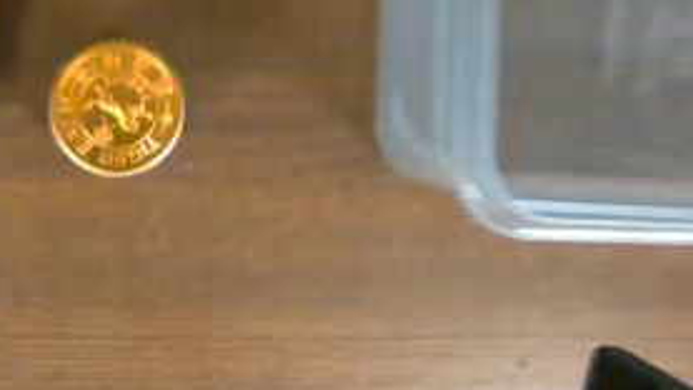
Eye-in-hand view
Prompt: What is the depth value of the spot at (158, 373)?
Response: 29 cm.

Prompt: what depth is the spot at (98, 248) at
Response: 28 cm.

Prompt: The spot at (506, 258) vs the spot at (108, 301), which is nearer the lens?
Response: The spot at (108, 301).

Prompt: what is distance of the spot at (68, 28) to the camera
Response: 27 cm.

